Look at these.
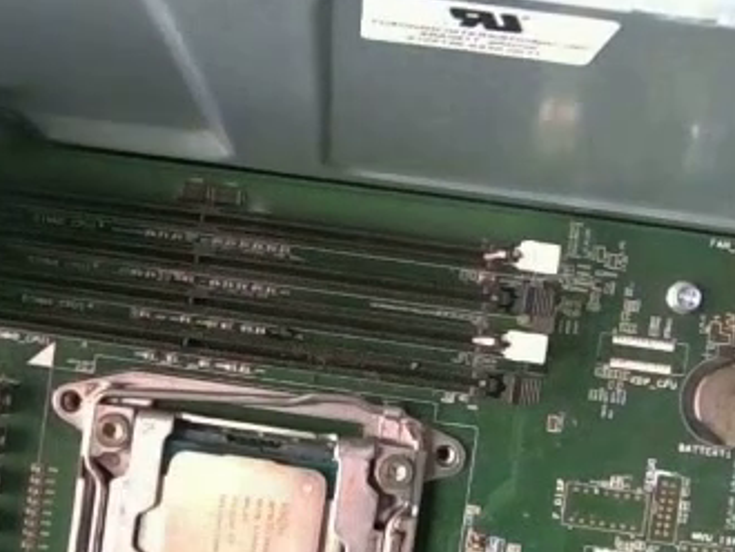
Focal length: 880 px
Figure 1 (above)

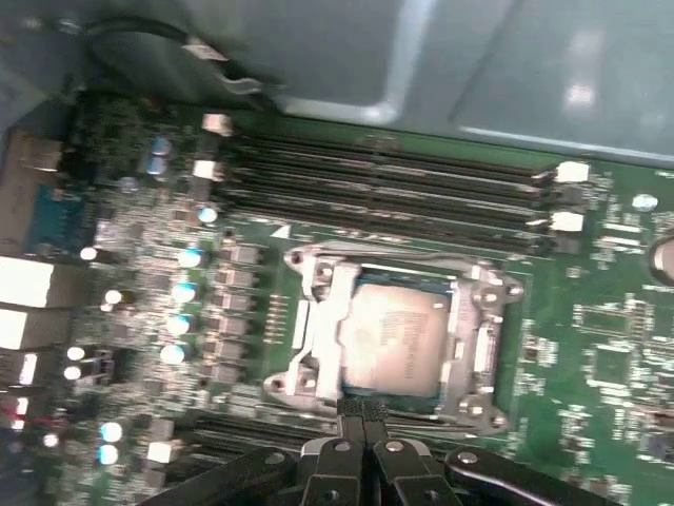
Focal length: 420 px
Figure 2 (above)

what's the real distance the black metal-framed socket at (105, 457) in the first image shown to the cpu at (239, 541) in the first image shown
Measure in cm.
4.0
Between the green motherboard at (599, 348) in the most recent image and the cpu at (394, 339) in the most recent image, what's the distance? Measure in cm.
9.0
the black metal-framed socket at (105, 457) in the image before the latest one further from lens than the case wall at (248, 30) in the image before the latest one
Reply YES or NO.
YES
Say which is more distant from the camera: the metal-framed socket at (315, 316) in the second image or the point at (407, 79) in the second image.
metal-framed socket at (315, 316) in the second image
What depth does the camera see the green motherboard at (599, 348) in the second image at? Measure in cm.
17.9
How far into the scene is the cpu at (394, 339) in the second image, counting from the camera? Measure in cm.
17.4
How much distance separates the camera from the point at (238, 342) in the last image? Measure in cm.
18.1
